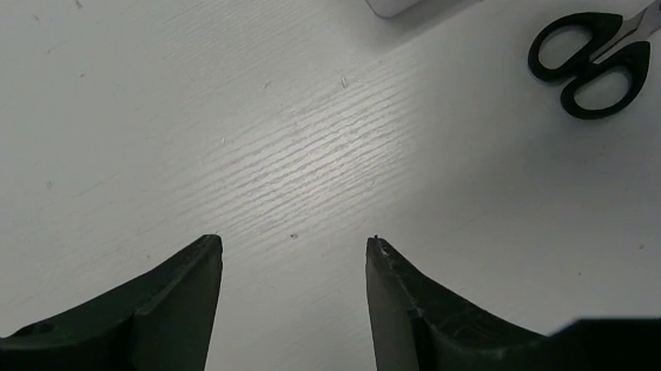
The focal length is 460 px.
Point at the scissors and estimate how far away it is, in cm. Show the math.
Position in the image: (612, 32)
Edge pixels: (608, 13), (636, 97)
Size in pixels = sqrt((636 - 608)**2 + (97 - 13)**2) = 89 px
Physical size ~ 5.3 cm
Distance = focal length * physical size / size in pixels = 460 * 5.3 / 89 = 27.4 cm
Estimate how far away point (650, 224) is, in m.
0.254
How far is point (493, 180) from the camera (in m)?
0.266
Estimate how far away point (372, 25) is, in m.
0.290
